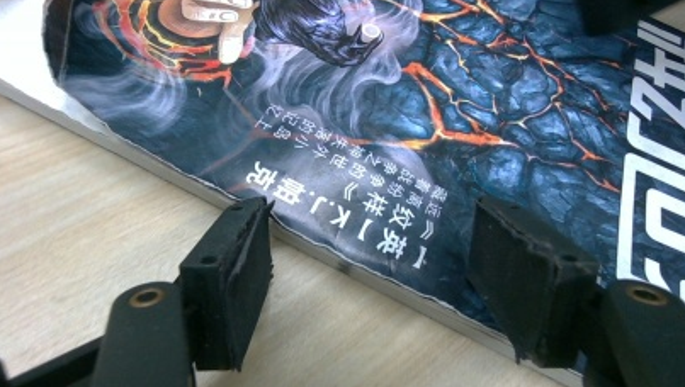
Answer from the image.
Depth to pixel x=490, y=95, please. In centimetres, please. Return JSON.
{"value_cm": 13.0}
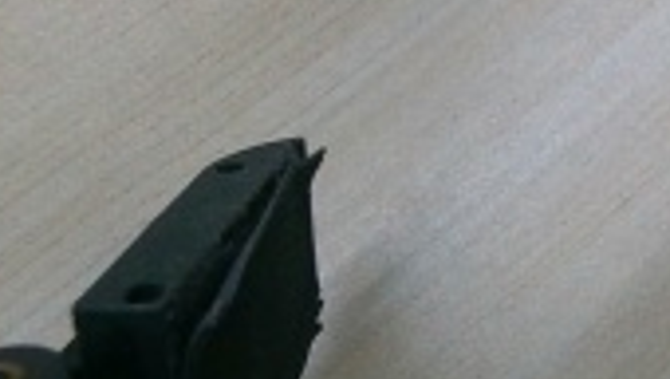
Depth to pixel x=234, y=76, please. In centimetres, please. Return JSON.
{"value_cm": 13.3}
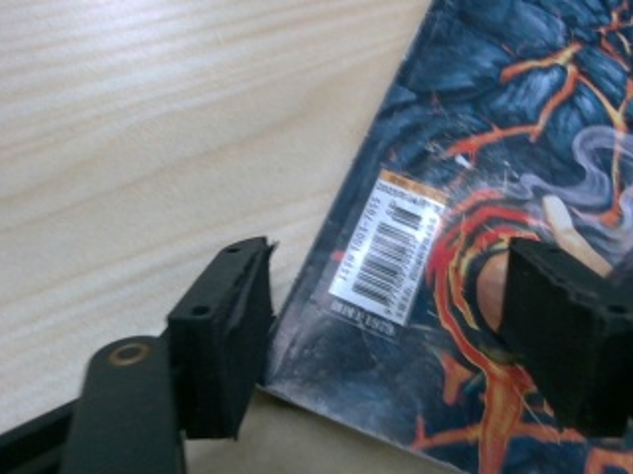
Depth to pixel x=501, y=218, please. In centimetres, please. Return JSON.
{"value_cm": 11.6}
